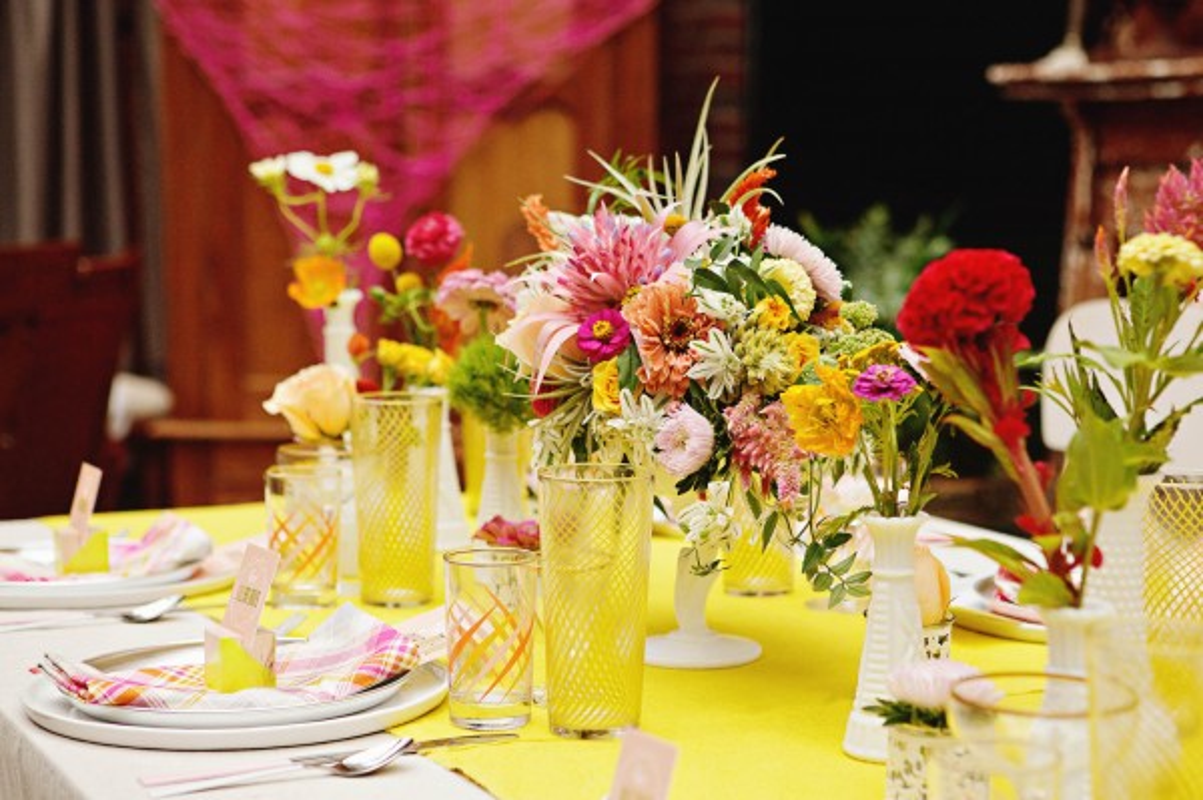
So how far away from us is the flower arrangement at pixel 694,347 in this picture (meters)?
about 1.766 meters
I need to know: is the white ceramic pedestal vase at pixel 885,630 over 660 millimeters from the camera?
yes
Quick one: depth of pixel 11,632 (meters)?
about 1.938 meters
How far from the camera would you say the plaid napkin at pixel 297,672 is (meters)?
about 1.748 meters
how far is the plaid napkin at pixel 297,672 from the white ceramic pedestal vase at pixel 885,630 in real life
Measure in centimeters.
about 38.9 centimeters
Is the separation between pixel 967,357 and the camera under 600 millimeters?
no
